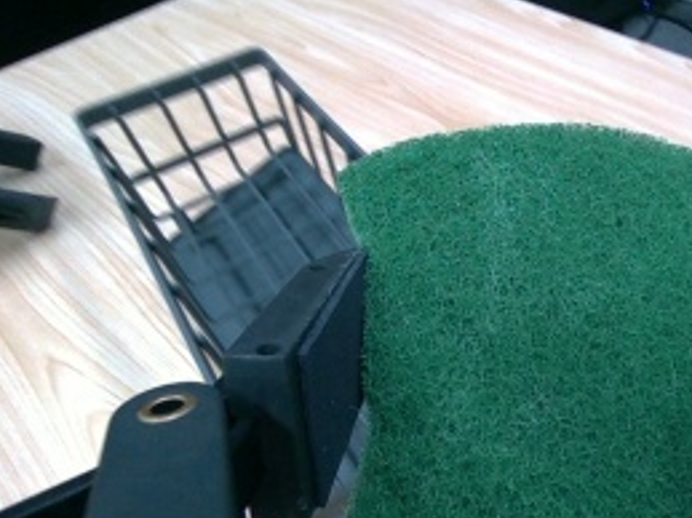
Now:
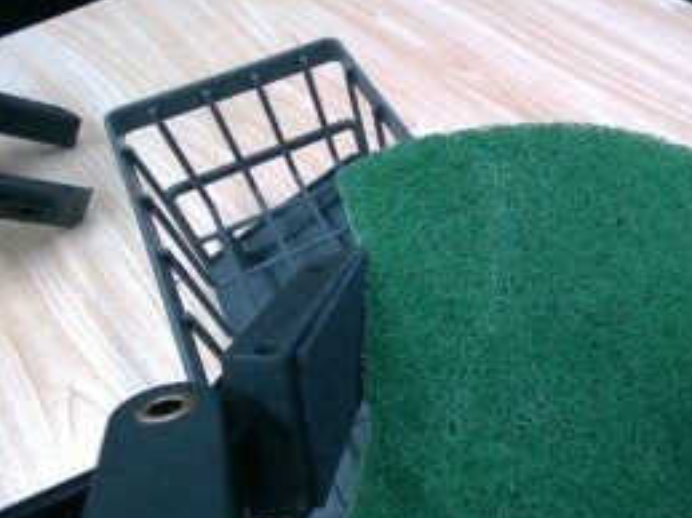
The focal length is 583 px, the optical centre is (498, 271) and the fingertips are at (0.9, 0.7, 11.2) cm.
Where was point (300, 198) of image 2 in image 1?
[241, 185]
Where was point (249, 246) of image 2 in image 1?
[204, 228]
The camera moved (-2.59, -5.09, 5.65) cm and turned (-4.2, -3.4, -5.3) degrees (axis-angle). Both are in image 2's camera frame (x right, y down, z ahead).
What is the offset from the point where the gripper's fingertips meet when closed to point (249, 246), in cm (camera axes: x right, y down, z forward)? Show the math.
Same point in image 1: (204, 228)
Lens distortion: small
Corrected for the turn = (204, 228) rotated by (4.2, 3.4, 5.3) degrees = (251, 162)
Parallax in y = 162 - 246 = -84 px
Pixels from centre = 162 - 271 = -109 px
Depth = (focal length × move down - pixels from centre × move ahead) / parallax = (583 × (-5.09) - (-109) × 5.65) / (-84) = (-2967.47 - (-615.85)) / (-84) = -2351.62 / (-84) = 28.0 cm
Right of the camera = (x - centre x) × depth / focal length = (249 - 498) × 28.0 / 583 = -12.0 cm
Down from the camera = (y - centre y) × depth / focal length = (246 - 271) × 28.0 / 583 = -1.2 cm
From the fingertips = (right, down, depth) - fingertips = (-12.0, -1.2, 28.0) - (0.9, 0.7, 11.2) = (-12.9, -1.9, 16.8) cm
Between the fingers? no
